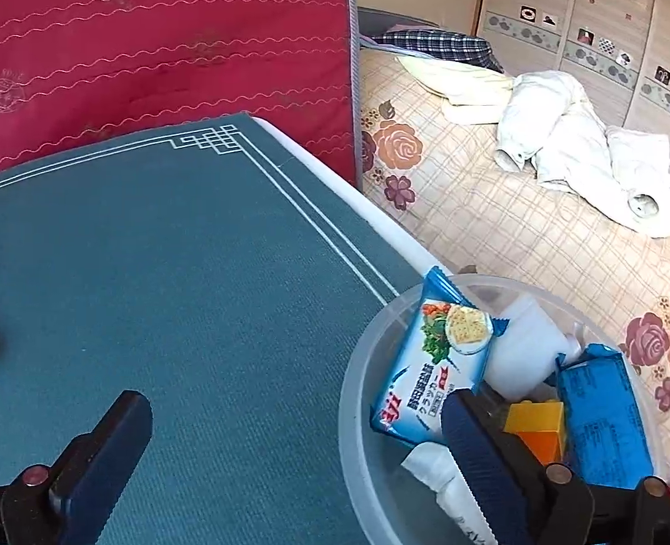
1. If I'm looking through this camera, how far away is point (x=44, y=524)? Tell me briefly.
Depth: 4.5 cm.
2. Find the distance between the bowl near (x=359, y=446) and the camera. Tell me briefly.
Somewhere near 15.5 cm.
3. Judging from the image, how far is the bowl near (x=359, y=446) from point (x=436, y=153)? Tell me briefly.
Roughly 85.9 cm.
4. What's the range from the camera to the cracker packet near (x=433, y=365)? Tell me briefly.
Close to 18.9 cm.
